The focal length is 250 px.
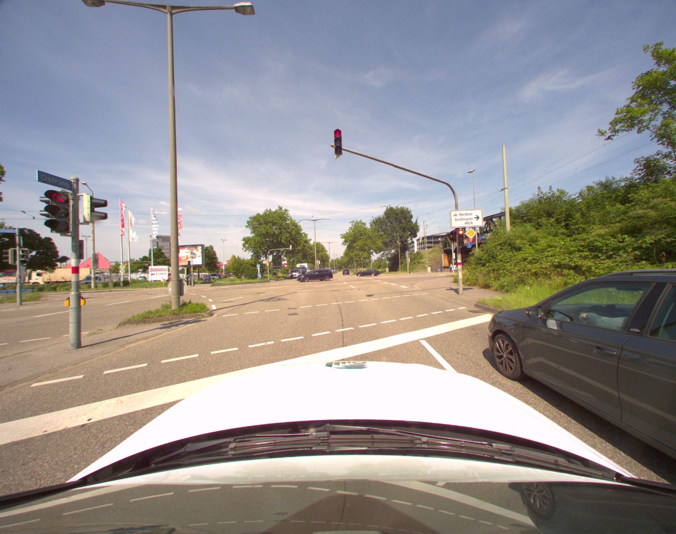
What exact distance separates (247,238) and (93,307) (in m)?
34.7

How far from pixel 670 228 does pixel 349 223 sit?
54314 mm

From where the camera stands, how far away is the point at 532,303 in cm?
285

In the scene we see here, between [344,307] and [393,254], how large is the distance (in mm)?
55900

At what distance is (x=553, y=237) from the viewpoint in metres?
14.5

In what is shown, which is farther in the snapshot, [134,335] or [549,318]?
[134,335]

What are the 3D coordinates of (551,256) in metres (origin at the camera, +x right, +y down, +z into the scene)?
(9.41, -0.42, 11.41)

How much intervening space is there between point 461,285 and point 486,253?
271 cm

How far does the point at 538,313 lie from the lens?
2.93m

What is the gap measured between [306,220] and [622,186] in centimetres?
3721

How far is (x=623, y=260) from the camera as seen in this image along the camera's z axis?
8.85 m

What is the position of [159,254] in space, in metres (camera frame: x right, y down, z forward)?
(-42.64, -2.53, 58.97)

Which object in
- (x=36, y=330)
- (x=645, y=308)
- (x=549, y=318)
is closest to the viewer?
(x=645, y=308)

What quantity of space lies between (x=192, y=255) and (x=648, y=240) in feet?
129

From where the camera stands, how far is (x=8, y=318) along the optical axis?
10128 millimetres

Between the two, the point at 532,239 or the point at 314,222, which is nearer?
the point at 532,239

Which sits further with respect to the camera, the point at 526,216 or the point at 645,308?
the point at 526,216

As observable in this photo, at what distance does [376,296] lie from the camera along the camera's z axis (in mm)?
12836

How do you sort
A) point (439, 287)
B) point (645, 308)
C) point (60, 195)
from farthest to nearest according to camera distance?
point (439, 287) > point (60, 195) > point (645, 308)

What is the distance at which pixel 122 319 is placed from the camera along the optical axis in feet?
27.9

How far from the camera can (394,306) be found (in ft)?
31.2

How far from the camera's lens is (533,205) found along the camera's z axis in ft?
72.1

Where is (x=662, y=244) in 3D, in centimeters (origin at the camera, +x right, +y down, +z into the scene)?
(1010, -64, 800)
